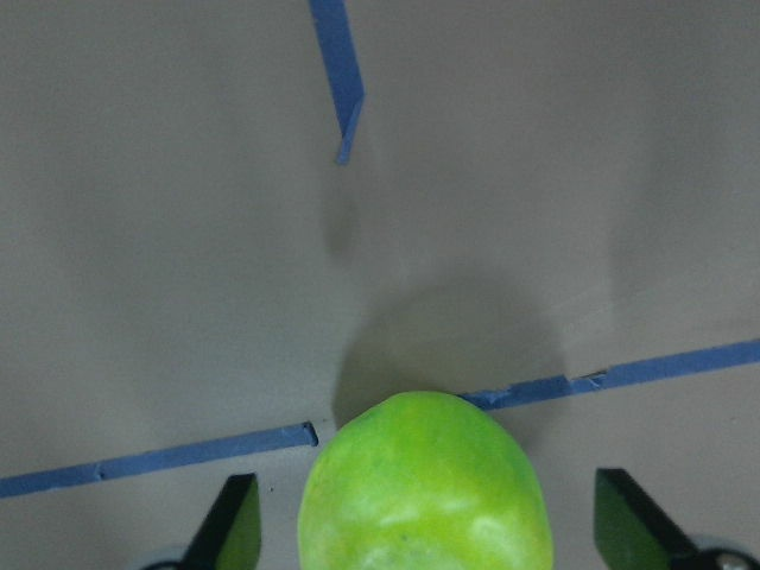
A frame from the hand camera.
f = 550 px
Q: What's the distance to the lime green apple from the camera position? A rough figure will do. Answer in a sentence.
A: The range from the camera to the lime green apple is 15cm.
